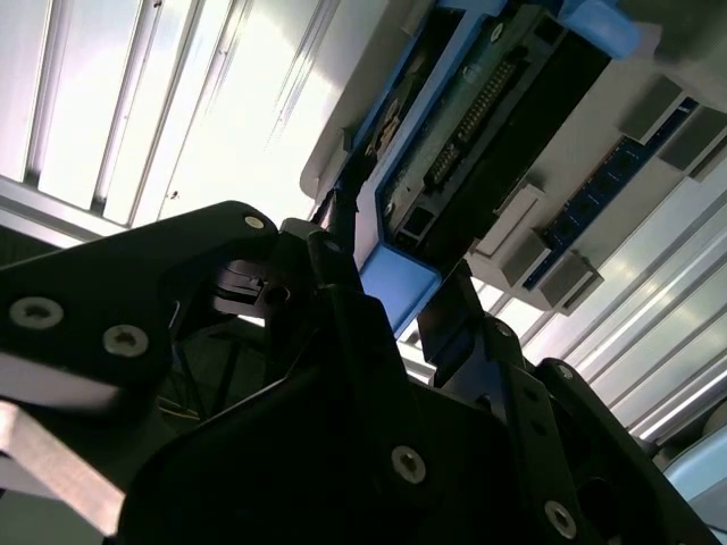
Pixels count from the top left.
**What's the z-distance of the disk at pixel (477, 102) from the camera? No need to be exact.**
11 centimetres

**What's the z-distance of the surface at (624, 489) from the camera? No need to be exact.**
9 centimetres

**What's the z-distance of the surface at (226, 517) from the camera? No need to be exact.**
6 centimetres

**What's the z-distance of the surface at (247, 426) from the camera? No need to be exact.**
7 centimetres

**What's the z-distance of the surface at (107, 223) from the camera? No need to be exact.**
29 centimetres

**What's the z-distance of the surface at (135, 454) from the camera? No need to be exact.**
6 centimetres

